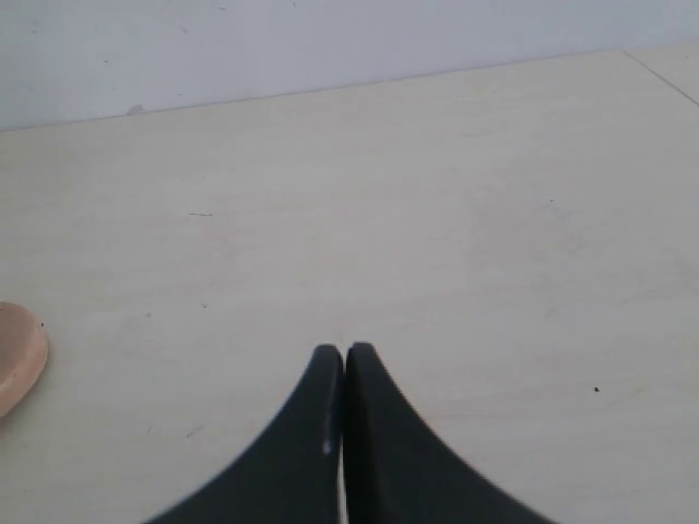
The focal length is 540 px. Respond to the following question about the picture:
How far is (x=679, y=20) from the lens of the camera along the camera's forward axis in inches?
25.18

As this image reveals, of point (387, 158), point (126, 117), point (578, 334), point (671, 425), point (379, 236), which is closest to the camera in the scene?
point (671, 425)

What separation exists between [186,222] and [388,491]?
422 mm

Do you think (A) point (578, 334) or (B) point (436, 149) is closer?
(A) point (578, 334)

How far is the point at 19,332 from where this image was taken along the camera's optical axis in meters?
0.34

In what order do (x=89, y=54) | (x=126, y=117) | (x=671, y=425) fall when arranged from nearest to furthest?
(x=671, y=425)
(x=89, y=54)
(x=126, y=117)

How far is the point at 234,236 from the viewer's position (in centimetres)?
43.6

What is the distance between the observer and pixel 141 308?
380 mm

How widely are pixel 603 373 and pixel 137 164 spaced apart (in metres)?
0.46

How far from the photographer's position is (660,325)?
318 millimetres

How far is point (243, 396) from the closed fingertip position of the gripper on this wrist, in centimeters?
20.8

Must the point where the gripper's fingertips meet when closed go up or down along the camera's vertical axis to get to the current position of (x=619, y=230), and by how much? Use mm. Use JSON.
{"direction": "up", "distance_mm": 38}

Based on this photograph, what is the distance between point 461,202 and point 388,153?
0.11m

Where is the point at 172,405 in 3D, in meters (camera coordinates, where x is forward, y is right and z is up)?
(0.312, -0.101, -0.095)

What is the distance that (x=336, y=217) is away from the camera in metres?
0.44

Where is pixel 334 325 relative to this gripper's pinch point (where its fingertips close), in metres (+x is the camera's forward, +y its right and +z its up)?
(0.226, -0.008, -0.023)

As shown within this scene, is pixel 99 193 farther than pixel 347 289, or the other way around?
pixel 99 193

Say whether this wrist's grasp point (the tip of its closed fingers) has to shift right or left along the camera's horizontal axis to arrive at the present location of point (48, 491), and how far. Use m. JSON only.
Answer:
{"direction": "left", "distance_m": 0.153}

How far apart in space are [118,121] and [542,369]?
1.812ft

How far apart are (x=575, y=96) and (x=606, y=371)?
1.179 ft

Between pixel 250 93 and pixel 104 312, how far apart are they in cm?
35.6

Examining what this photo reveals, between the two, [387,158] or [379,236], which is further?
[387,158]

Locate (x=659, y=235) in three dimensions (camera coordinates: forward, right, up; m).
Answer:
(0.379, 0.217, 0.003)

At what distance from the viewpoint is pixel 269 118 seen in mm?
608

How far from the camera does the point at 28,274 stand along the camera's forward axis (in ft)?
1.40

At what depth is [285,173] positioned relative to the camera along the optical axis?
50.8cm

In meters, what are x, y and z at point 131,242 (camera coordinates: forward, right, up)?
(0.443, -0.177, -0.002)
